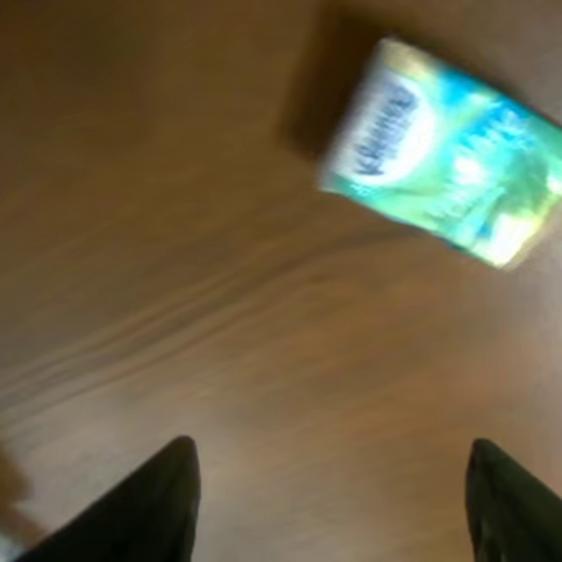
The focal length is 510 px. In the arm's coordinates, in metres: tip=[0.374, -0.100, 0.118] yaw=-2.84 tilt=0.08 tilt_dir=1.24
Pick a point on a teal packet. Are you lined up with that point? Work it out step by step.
Teal packet: at (447, 156)
Spot straight below the gripper: (345, 219)
Gap right in the picture ≈ 0.032 m
Gap up in the picture ≈ 0.033 m
Picture right, in the arm's axes = (cos(yaw), sin(yaw)) = (cos(-2.84), sin(-2.84)) = (-0.955, -0.297)
Picture up, in the arm's axes = (-sin(yaw), cos(yaw)) = (0.297, -0.955)
Move = gap right × picture right + gap up × picture up = 0.032 × (-0.955, -0.297) + 0.033 × (0.297, -0.955) = (-0.021, -0.041) m
New position = tip + move = (0.374, -0.100) + (-0.021, -0.041) = (0.353, -0.141) m
Length of the move = √((-0.021)² + (-0.041)²) = 0.046 m
Lined up (within 0.02 m)? 0.046 ≥ 0.02, so no
